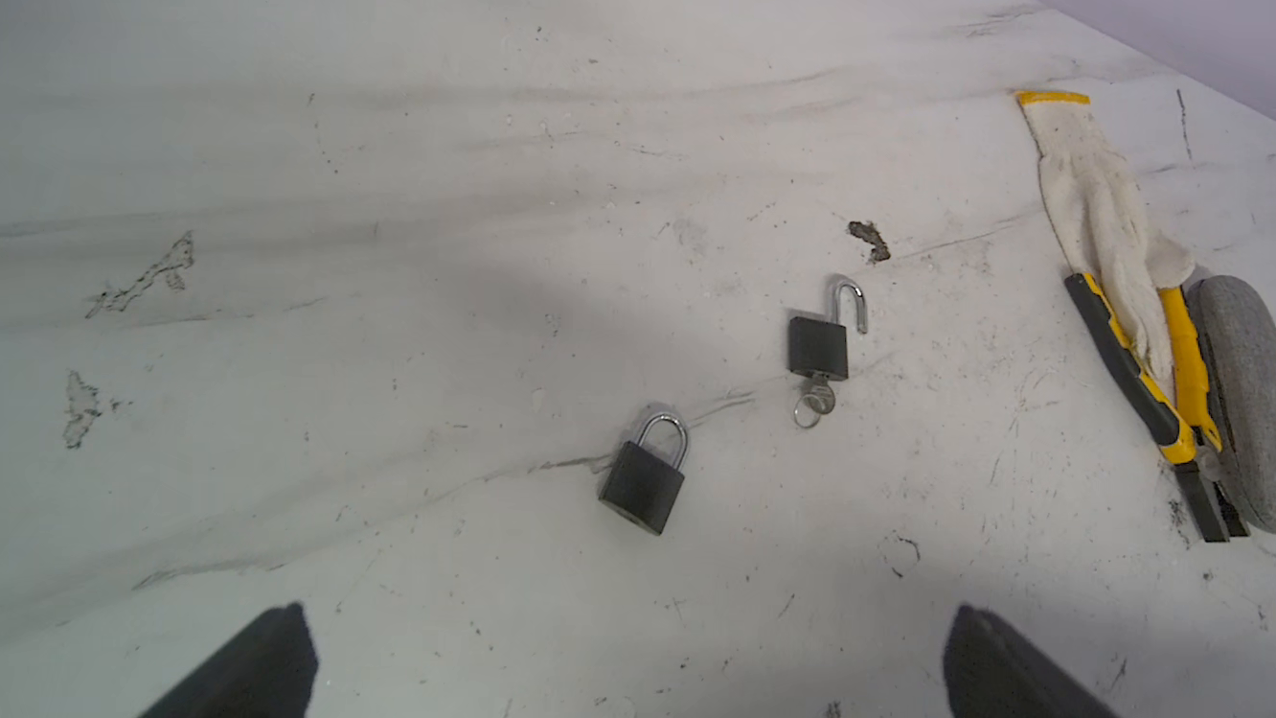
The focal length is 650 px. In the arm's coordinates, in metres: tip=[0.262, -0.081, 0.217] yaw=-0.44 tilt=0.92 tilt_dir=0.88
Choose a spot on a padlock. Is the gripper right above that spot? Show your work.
Padlock: pixel (643, 484)
Going straight down, the gripper lands at: (480, 616)
Offset right in the image ≈ 0.067 m
Offset up in the image ≈ 0.049 m
Image right, in the arm's axes = (cos(yaw), sin(yaw)) = (cos(-0.44), sin(-0.44)) = (0.905, -0.426)
Image up, in the arm's axes = (-sin(yaw), cos(yaw)) = (0.426, 0.905)
Move = offset right · image right + offset up · image up = 0.067 · (0.905, -0.426) + 0.049 · (0.426, 0.905) = (0.082, 0.016) m
Target = tip + move = (0.262, -0.081) + (0.082, 0.016) = (0.344, -0.065) m
Length of the move = √(0.082² + 0.016²) = 0.084 m
Lined up (within 0.02 m)? 0.084 ≥ 0.02, so no
